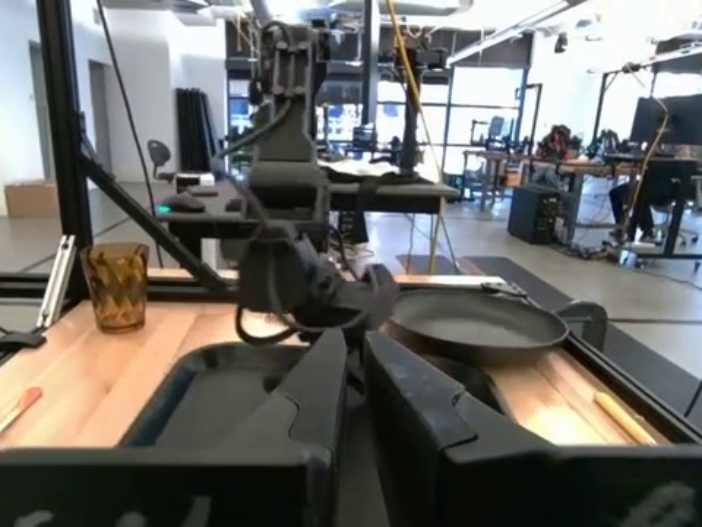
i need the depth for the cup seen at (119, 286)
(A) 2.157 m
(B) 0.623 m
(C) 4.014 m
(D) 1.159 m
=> (B)
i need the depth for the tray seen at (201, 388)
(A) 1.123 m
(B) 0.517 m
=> (B)
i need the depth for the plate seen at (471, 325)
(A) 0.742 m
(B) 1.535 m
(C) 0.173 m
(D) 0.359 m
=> (A)
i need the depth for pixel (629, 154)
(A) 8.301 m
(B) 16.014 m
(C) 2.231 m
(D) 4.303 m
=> (D)
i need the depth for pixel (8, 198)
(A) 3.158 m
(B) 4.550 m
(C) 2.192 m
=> (B)
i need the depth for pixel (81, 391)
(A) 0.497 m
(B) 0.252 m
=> (A)
